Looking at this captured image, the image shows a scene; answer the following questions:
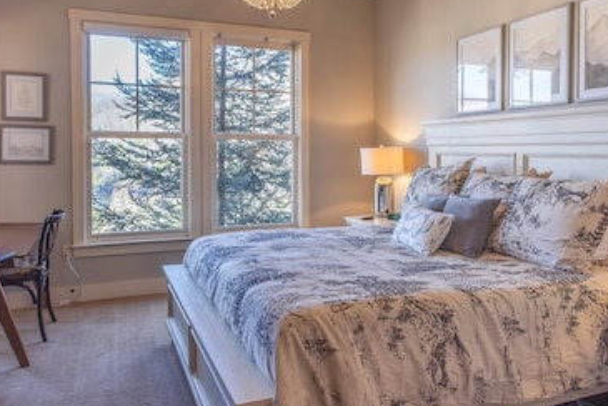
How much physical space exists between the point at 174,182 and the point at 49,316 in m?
1.47

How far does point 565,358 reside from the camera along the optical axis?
2.16 meters

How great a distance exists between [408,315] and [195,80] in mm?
3286

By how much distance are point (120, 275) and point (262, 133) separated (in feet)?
5.91

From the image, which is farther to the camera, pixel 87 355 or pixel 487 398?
pixel 87 355

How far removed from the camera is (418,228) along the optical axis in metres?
2.87

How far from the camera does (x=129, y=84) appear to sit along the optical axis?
171 inches

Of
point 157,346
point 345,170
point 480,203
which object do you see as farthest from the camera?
point 345,170

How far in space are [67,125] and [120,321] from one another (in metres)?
1.67

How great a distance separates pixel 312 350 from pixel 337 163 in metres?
3.54

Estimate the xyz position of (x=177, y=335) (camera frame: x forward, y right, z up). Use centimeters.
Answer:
(304, -75, -77)

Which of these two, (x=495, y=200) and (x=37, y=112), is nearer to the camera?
(x=495, y=200)

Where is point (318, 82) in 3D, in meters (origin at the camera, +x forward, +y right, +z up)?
(4.99, 0.15, 1.21)

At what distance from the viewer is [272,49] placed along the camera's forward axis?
190 inches

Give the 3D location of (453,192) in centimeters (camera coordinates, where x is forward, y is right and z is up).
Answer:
(332, 97, 8)

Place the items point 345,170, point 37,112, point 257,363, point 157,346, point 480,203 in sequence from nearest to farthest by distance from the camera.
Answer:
1. point 257,363
2. point 480,203
3. point 157,346
4. point 37,112
5. point 345,170

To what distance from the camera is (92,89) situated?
4.25 meters

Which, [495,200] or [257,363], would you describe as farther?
[495,200]

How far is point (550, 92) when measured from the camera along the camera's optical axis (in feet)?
10.5

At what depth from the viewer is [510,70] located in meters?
3.50

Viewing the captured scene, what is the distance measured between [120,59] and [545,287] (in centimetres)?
372

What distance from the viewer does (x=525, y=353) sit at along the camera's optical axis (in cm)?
208

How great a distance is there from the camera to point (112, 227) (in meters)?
4.41
